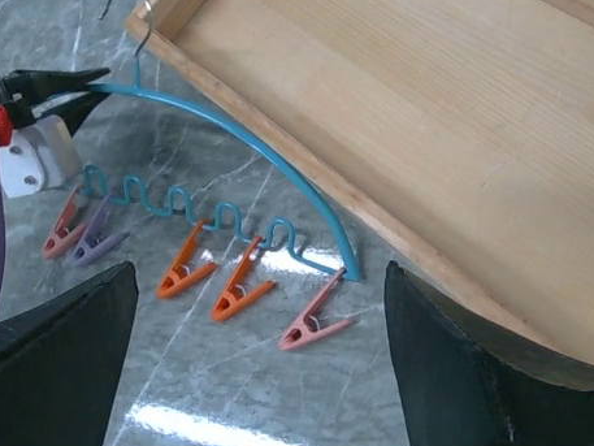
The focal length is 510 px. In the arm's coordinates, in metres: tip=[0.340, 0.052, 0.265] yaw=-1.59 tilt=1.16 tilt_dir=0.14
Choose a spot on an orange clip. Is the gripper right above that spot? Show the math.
Orange clip: pixel (232, 301)
Going straight down, the gripper lands at: (388, 318)
Offset right in the picture ≈ -0.124 m
Offset up in the picture ≈ 0.016 m
Picture right, in the arm's axes = (cos(yaw), sin(yaw)) = (cos(-1.59), sin(-1.59)) = (-0.019, -1.000)
Picture up, in the arm's axes = (-sin(yaw), cos(yaw)) = (1.000, -0.019)
Move = offset right × picture right + offset up × picture up = -0.124 × (-0.019, -1.000) + 0.016 × (1.000, -0.019) = (0.018, 0.124) m
Target = tip + move = (0.340, 0.052) + (0.018, 0.124) = (0.358, 0.176) m
Length of the move = √(0.018² + 0.124²) = 0.125 m
Lined up (within 0.02 m)? 0.125 ≥ 0.02, so no
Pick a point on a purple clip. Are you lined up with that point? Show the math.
Purple clip: pixel (90, 247)
Going straight down, the gripper lands at: (388, 318)
Offset right in the picture ≈ -0.275 m
Offset up in the picture ≈ 0.069 m
Picture right, in the arm's axes = (cos(yaw), sin(yaw)) = (cos(-1.59), sin(-1.59)) = (-0.019, -1.000)
Picture up, in the arm's axes = (-sin(yaw), cos(yaw)) = (1.000, -0.019)
Move = offset right × picture right + offset up × picture up = -0.275 × (-0.019, -1.000) + 0.069 × (1.000, -0.019) = (0.074, 0.274) m
Target = tip + move = (0.340, 0.052) + (0.074, 0.274) = (0.414, 0.326) m
Length of the move = √(0.074² + 0.274²) = 0.284 m
Lined up (within 0.02 m)? 0.284 ≥ 0.02, so no
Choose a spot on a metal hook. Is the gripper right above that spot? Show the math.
Metal hook: pixel (151, 17)
Going straight down, the gripper lands at: (388, 318)
Offset right in the picture ≈ -0.192 m
Offset up in the picture ≈ 0.268 m
Picture right, in the arm's axes = (cos(yaw), sin(yaw)) = (cos(-1.59), sin(-1.59)) = (-0.019, -1.000)
Picture up, in the arm's axes = (-sin(yaw), cos(yaw)) = (1.000, -0.019)
Move = offset right × picture right + offset up × picture up = -0.192 × (-0.019, -1.000) + 0.268 × (1.000, -0.019) = (0.272, 0.187) m
Target = tip + move = (0.340, 0.052) + (0.272, 0.187) = (0.612, 0.239) m
Length of the move = √(0.272² + 0.187²) = 0.330 m
Lined up (within 0.02 m)? 0.330 ≥ 0.02, so no
